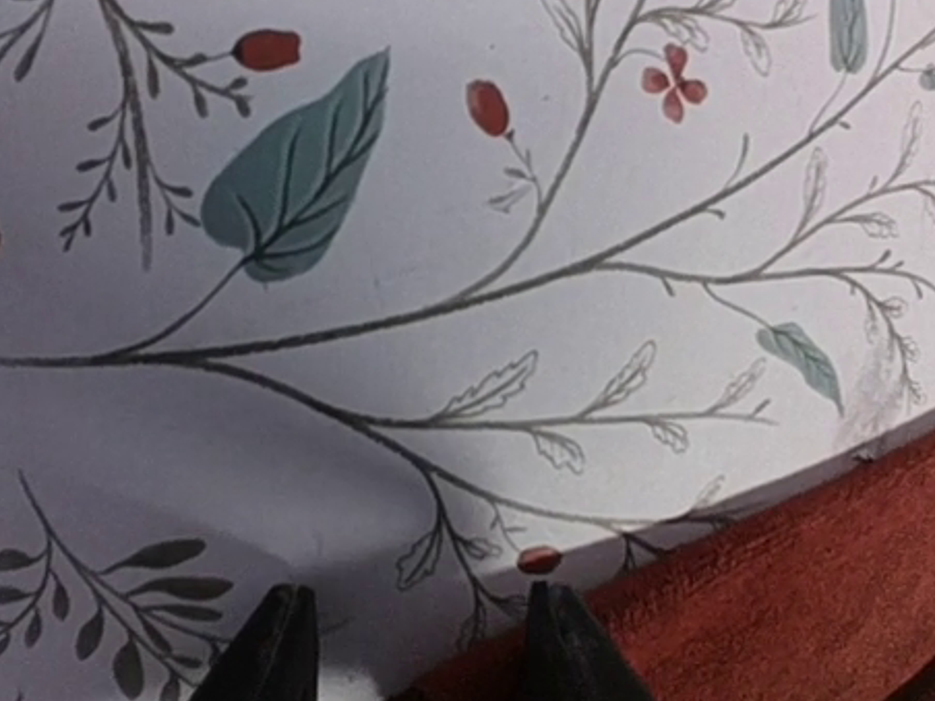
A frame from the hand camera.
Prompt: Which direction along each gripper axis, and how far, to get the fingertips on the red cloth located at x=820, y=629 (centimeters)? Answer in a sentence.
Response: Expressed in the hand's own frame, the displacement to the red cloth is 9.1 cm right, 4.4 cm down and 1.7 cm forward.

